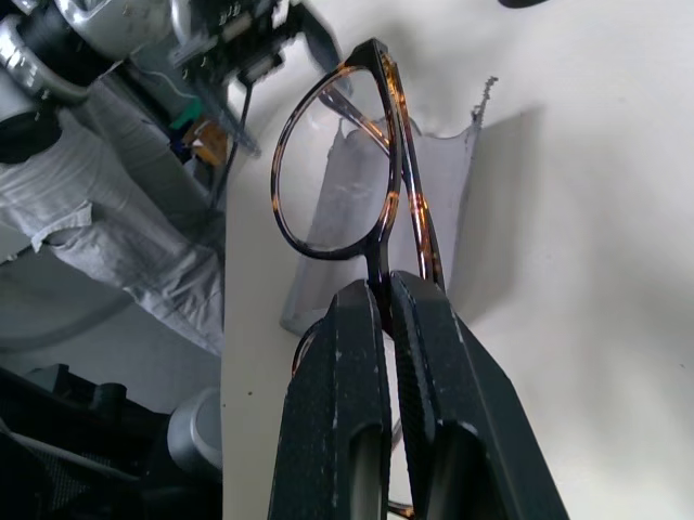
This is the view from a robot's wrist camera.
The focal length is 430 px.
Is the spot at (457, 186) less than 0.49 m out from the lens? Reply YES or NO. YES
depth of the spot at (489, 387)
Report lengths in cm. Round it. It's about 6 cm away.
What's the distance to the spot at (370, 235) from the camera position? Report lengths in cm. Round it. 11 cm from the camera.
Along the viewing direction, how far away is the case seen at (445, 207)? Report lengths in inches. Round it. Roughly 10 in.
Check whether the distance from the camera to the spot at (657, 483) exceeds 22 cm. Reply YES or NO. NO
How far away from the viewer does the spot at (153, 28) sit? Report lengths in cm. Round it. About 29 cm.
